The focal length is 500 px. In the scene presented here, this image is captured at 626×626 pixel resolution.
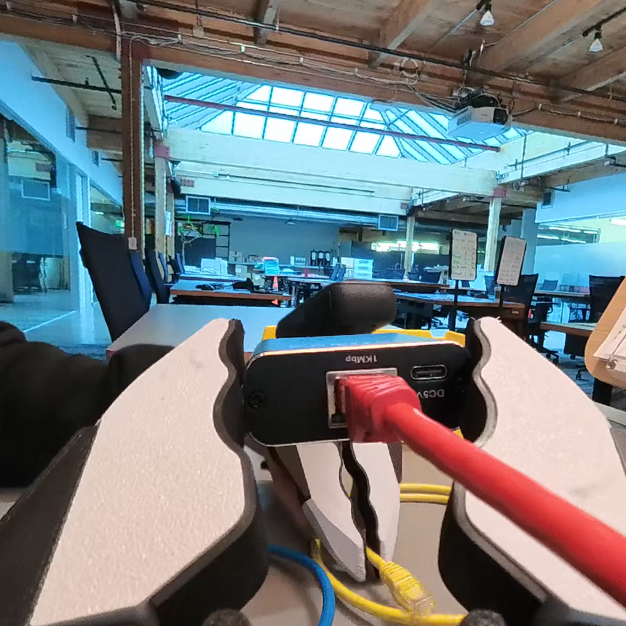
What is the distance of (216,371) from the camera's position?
0.346 ft

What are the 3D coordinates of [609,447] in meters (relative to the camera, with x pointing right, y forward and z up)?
(0.052, 0.079, -0.024)

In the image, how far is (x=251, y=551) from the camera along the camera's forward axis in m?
0.071

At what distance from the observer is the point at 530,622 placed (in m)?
0.060

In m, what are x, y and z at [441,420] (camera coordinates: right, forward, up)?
(0.032, 0.115, -0.027)

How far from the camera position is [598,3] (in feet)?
13.162

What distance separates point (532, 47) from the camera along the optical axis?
4787 millimetres

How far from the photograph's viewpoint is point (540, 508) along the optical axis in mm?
58

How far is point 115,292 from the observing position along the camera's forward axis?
1485 mm

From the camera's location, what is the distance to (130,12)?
5.002m

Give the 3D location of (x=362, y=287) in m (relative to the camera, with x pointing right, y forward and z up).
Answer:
(0.030, 0.278, 0.011)

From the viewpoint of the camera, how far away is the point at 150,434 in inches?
3.50
